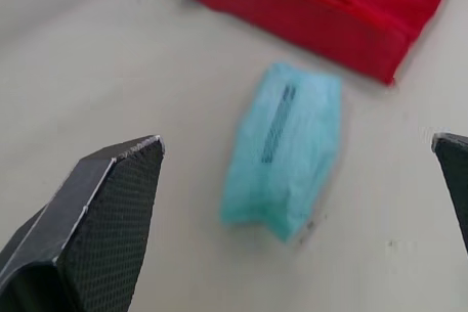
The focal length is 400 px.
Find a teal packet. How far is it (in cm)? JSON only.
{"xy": [284, 147], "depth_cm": 18.9}
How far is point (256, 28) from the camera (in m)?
0.278
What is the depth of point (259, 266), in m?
0.179
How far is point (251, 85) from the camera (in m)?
0.247
